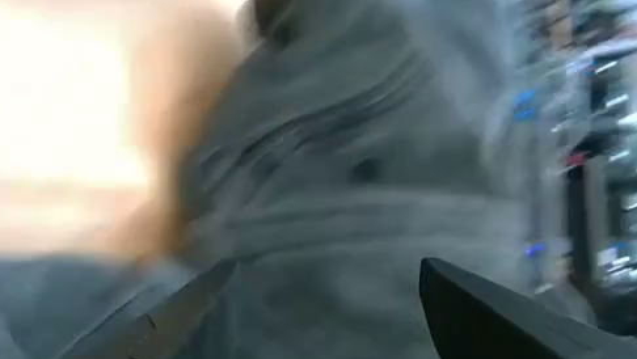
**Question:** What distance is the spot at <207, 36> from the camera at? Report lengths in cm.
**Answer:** 15.8 centimeters

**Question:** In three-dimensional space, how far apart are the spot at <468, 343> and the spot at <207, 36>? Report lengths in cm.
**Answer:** 13.3 centimeters

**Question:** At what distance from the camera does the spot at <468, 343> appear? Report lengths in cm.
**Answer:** 8.4 centimeters

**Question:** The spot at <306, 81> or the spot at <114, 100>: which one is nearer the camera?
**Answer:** The spot at <114, 100>

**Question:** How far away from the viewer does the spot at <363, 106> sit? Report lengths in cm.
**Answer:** 17.5 centimeters

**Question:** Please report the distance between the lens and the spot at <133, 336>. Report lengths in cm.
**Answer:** 6.4 centimeters

